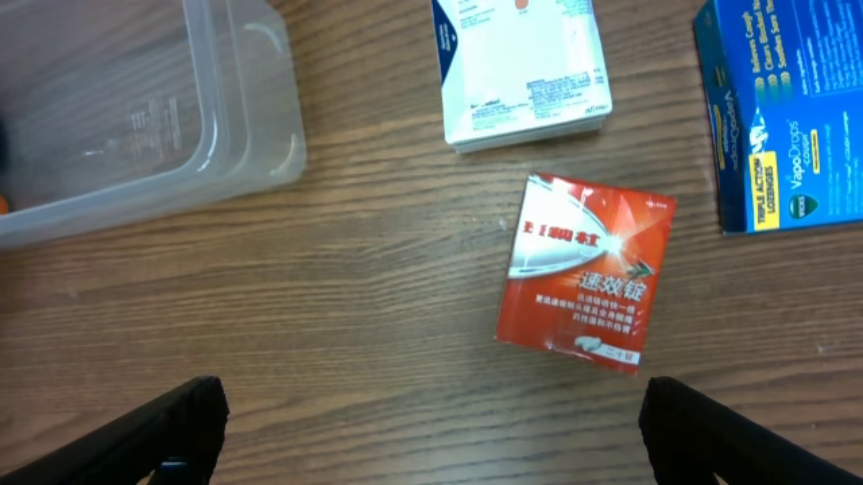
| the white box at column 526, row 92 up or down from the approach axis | up |
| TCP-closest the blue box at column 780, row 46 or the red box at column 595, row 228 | the red box |
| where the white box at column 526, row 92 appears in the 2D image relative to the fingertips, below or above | above |
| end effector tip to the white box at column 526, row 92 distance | 16 centimeters |
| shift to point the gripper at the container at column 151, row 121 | left 20 centimeters, up 2 centimeters |
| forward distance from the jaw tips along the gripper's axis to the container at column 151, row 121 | 24 centimeters |
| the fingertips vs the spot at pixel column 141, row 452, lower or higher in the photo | higher |
